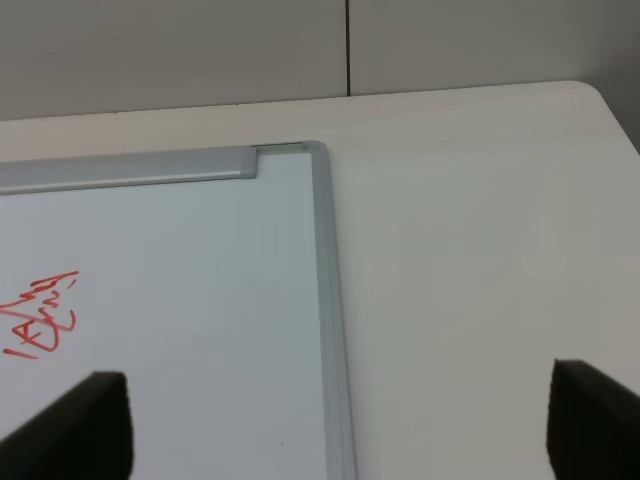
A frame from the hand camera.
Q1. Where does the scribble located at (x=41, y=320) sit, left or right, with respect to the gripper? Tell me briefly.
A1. The scribble located at (x=41, y=320) lies to the gripper's left.

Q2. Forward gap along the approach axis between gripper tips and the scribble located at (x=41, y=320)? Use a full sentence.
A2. Looking down the gripper's axis, the fingertips are behind the scribble located at (x=41, y=320) by 32.5 centimeters.

